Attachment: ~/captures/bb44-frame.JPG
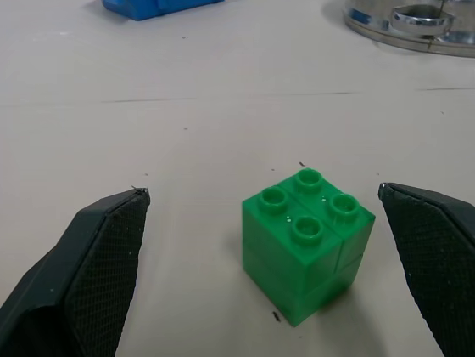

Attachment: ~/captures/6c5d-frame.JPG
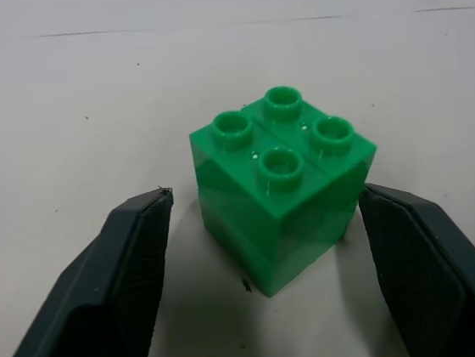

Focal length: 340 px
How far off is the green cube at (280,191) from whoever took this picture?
~72 mm
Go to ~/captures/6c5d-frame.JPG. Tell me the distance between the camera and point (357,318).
~90 mm
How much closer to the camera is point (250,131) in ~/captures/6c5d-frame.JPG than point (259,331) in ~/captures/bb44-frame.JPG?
31 mm
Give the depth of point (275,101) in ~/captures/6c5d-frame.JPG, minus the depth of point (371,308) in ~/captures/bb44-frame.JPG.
-22 mm
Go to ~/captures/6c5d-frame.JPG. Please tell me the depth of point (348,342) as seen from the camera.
~86 mm
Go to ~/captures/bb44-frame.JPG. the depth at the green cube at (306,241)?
~95 mm
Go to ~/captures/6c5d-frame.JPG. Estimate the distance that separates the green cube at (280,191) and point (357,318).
~46 mm
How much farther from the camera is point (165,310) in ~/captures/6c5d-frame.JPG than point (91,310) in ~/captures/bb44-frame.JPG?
28 mm
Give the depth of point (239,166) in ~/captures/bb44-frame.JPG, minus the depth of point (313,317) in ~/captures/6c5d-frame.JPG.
89 mm
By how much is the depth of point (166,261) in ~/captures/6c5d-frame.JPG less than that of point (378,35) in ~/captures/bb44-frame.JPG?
218 mm
